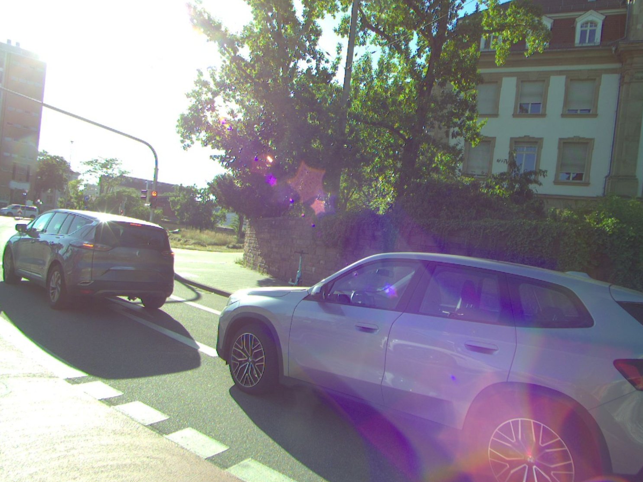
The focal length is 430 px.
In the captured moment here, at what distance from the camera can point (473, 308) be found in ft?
14.9

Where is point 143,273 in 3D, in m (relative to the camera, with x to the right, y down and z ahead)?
(-3.08, 0.55, 7.50)

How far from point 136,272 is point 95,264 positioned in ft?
2.11

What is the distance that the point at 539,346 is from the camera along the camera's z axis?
282 centimetres

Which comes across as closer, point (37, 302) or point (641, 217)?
point (37, 302)

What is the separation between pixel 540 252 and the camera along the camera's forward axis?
9.17 meters

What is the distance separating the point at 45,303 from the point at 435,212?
9037 mm

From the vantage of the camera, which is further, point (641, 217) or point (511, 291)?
point (641, 217)

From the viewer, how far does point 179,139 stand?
608 inches

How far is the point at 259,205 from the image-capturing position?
20057mm

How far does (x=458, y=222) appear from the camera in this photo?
34.9 ft

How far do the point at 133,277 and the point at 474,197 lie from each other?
821cm

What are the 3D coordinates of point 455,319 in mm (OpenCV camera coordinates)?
(1043, 585, 3266)

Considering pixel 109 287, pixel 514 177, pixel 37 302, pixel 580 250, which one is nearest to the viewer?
pixel 109 287

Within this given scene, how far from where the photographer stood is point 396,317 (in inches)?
136

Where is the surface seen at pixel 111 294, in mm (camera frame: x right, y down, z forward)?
(-3412, 832, 7055)

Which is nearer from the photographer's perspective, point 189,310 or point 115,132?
point 189,310

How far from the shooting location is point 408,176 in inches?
713

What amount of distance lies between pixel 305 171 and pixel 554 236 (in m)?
9.92

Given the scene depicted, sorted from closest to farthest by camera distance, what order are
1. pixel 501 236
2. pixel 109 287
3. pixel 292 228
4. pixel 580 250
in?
pixel 109 287 < pixel 580 250 < pixel 501 236 < pixel 292 228

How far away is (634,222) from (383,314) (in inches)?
309

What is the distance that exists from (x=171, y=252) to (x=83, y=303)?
191cm

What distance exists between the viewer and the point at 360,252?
42.5 feet
